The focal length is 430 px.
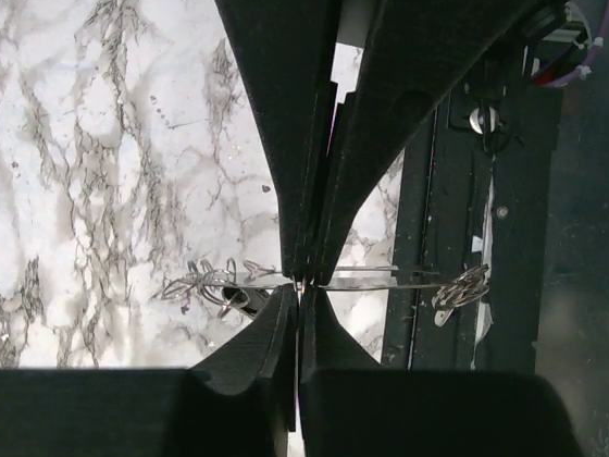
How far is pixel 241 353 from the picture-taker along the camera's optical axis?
86mm

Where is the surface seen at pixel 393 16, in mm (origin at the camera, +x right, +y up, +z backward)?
(14, 33, -68)

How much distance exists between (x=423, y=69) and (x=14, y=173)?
520 millimetres

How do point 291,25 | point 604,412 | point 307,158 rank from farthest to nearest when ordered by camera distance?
point 604,412
point 307,158
point 291,25

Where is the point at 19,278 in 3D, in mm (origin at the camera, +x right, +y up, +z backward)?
(-305, -53, -462)

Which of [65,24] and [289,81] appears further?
[65,24]

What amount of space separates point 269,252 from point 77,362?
0.230m

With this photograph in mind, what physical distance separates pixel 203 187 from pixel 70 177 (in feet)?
0.482

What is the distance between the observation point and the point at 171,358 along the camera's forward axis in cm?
44.4

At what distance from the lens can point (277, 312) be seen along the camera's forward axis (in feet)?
0.372

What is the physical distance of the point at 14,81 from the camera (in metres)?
0.481

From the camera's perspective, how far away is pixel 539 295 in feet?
1.389

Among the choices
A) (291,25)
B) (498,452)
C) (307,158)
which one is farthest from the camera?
(307,158)

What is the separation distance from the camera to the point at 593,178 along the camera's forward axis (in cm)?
42.9

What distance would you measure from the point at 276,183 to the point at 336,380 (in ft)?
0.270

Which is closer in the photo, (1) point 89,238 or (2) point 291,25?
(2) point 291,25

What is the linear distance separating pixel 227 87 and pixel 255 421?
45.1cm

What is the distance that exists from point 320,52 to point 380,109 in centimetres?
1.7

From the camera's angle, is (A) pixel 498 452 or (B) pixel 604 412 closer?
(A) pixel 498 452

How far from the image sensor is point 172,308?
0.448 m

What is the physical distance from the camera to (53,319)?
45.6 cm

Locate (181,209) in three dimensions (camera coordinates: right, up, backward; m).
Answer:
(-0.130, 0.020, -0.456)

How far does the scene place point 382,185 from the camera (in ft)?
1.457
